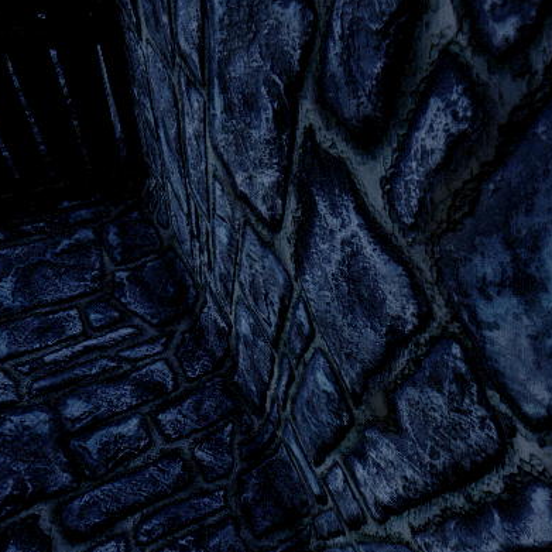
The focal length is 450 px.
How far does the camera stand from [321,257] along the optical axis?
68.3 inches

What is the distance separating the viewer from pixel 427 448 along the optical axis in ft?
4.62

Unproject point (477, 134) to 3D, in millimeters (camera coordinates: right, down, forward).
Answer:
(408, -280, 891)

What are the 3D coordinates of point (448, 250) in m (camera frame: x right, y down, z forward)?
(0.42, -0.06, 1.06)

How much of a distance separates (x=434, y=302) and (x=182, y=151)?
247cm

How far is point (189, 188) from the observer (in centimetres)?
340

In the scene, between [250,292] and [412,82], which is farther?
[250,292]

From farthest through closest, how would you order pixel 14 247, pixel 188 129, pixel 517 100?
pixel 14 247, pixel 188 129, pixel 517 100

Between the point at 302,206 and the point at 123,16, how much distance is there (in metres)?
2.60

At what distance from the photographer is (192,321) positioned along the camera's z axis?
4.48m

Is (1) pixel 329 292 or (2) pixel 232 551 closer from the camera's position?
(1) pixel 329 292

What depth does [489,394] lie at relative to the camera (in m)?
1.05

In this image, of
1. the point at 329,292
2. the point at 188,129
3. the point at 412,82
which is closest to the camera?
the point at 412,82

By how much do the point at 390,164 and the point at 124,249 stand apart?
4.23 meters

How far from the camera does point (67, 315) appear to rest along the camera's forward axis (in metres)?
4.51

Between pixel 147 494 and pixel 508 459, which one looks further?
pixel 147 494

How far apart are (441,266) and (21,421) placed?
156 inches

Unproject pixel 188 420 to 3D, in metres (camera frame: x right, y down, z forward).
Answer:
(-0.75, 1.29, 4.03)

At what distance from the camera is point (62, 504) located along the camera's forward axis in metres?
3.58

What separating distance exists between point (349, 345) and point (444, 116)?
3.23 ft

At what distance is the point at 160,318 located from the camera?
180 inches

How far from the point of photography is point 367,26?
3.68ft

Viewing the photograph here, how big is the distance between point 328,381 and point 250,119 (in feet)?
3.89
